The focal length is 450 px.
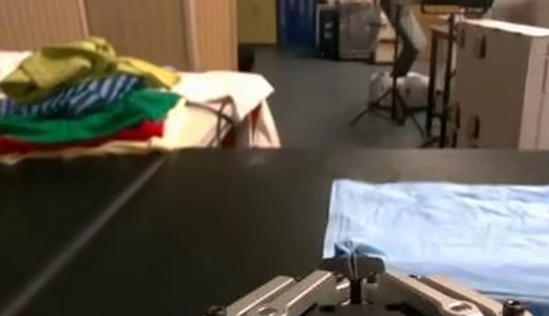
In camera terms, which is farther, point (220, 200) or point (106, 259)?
point (220, 200)

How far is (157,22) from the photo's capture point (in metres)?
2.106

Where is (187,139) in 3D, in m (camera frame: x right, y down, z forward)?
(-0.131, -0.028, 0.712)

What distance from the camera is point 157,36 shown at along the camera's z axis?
2129 mm

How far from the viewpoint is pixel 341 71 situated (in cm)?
547.9

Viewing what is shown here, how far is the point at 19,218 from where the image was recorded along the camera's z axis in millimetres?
490

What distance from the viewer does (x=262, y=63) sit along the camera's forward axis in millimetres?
6147

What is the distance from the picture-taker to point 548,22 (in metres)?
2.186

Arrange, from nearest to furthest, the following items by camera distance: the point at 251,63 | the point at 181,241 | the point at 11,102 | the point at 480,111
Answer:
the point at 181,241
the point at 11,102
the point at 480,111
the point at 251,63

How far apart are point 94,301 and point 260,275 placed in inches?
4.92

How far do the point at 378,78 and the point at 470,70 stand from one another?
2375mm

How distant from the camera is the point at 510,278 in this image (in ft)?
1.025

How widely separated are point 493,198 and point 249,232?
0.839 feet

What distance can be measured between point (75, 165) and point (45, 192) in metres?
0.079

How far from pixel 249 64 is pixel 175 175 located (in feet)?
15.866

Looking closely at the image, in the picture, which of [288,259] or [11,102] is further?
[11,102]

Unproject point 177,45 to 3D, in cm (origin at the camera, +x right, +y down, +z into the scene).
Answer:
(-43.5, -51.5, 212.3)

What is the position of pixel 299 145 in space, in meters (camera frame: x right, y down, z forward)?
(0.176, -0.088, 3.070)

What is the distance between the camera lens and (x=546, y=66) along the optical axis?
1.180m

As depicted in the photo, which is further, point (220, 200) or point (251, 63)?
point (251, 63)

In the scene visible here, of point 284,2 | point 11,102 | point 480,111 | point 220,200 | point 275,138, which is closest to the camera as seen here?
point 220,200

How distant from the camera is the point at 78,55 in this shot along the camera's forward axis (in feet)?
2.308

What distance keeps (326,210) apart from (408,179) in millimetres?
121
